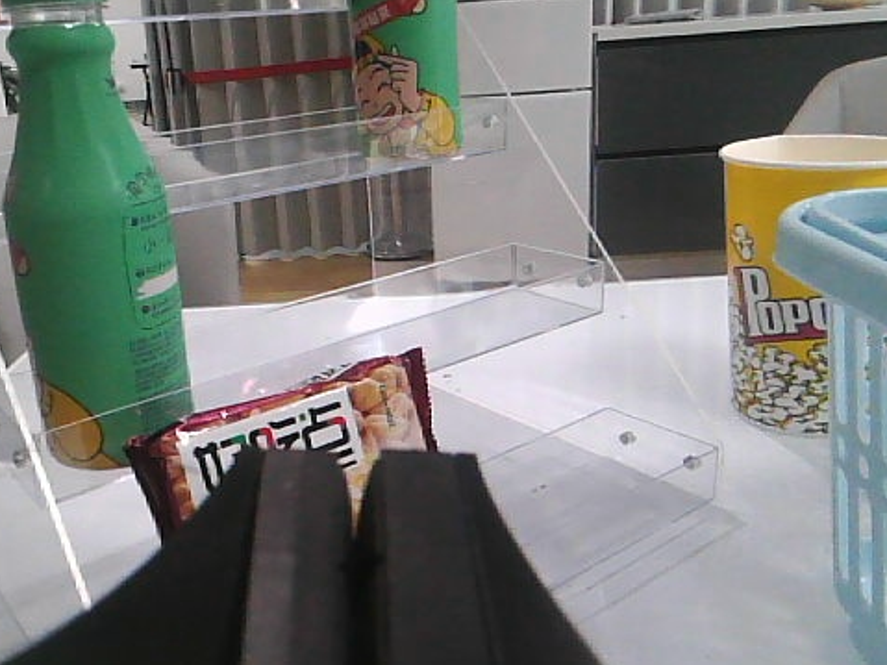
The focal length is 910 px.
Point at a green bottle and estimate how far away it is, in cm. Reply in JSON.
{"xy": [89, 221], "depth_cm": 35.5}
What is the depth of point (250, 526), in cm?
9.6
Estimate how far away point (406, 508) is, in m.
0.099
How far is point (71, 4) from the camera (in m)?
0.343
